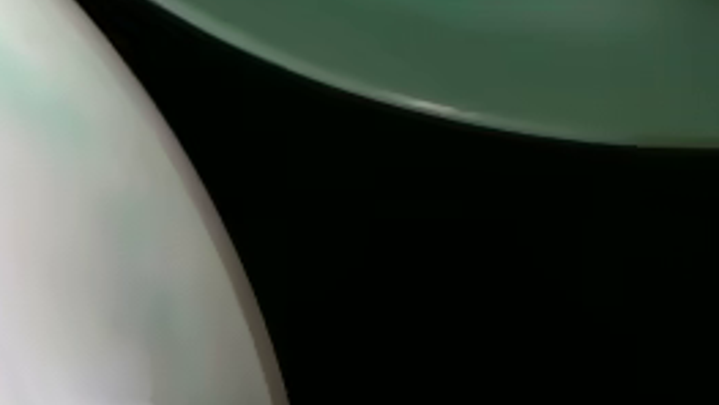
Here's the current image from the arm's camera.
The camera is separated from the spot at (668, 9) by 8.8 centimetres.
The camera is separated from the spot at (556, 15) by 8.9 centimetres.
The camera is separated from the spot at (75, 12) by 9.5 centimetres.
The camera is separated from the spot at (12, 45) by 9.7 centimetres.
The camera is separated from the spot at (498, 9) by 9.0 centimetres.
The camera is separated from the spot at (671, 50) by 8.4 centimetres.
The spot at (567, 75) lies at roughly 8.2 centimetres from the camera.
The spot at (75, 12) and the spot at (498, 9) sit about 4.6 centimetres from each other.
